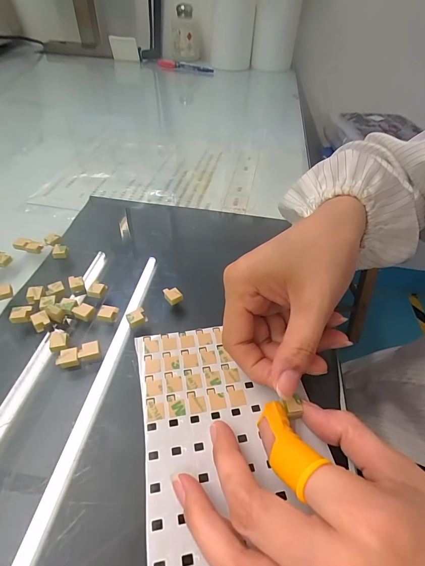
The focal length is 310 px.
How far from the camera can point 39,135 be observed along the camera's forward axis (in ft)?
2.757

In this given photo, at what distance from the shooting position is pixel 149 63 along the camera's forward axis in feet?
2.297

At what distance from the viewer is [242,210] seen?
1.096 ft

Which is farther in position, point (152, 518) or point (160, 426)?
point (160, 426)

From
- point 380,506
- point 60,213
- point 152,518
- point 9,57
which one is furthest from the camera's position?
point 9,57

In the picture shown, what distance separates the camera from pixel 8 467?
2.537ft

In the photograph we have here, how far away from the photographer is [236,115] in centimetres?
84.7

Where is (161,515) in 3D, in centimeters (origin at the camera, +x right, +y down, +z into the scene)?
(-2.3, 10.8, 14.4)

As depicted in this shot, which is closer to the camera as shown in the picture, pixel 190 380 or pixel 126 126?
pixel 190 380

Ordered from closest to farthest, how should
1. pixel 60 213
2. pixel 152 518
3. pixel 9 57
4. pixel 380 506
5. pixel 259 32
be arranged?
1. pixel 380 506
2. pixel 152 518
3. pixel 60 213
4. pixel 9 57
5. pixel 259 32

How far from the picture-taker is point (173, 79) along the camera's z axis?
0.701 meters

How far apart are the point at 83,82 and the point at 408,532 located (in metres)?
0.930

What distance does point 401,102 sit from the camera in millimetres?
977

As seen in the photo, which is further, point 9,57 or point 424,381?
point 9,57

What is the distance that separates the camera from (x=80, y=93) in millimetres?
761

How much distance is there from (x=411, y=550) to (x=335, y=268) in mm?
117

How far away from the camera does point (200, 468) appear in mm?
158

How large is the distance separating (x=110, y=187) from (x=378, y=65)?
37.39 inches

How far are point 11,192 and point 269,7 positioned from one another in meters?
0.728

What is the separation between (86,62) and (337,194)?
757 millimetres

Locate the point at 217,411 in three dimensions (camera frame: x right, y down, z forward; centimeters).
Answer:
(0.3, 7.4, 17.9)

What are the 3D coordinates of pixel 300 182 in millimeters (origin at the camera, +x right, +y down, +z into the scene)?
(71, -82, 251)

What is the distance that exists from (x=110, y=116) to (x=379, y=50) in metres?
0.750
